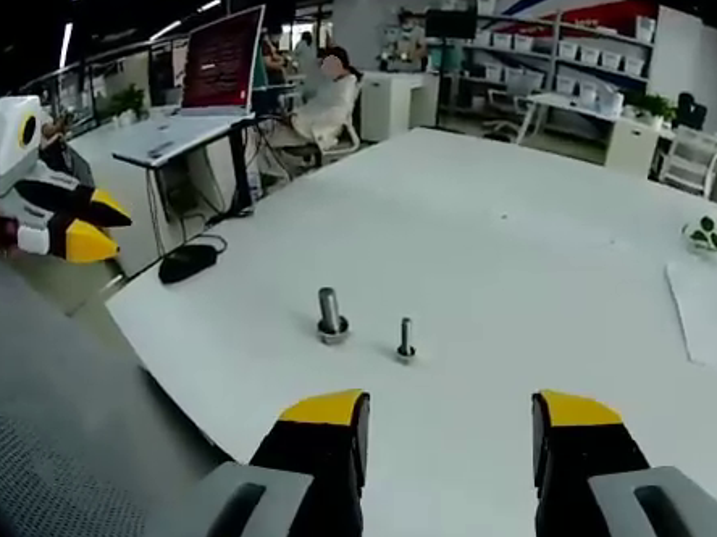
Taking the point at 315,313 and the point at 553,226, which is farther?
the point at 553,226

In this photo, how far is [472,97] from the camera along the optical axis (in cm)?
484.0

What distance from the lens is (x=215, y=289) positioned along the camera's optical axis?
47.5cm

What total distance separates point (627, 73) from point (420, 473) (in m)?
5.902

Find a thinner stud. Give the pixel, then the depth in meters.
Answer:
[406,339], 0.335 meters

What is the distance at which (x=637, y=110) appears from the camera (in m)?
2.261

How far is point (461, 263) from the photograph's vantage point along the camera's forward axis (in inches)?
19.30

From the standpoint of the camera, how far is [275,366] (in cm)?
35.9

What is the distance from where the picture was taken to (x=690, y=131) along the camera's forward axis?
5.704 feet

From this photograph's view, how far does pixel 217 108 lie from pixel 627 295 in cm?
90.5

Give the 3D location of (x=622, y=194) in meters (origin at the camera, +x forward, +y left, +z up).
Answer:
(0.689, -0.697, 0.195)

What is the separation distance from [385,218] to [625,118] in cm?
311.0

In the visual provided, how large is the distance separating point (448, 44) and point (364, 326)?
4691 millimetres

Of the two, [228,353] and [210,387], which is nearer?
[210,387]

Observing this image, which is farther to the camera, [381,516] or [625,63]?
[625,63]

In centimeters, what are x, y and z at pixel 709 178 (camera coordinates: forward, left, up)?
(164.7, -297.7, 75.4)

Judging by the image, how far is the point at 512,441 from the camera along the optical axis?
25.8 centimetres

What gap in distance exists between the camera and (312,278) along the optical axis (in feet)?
1.596
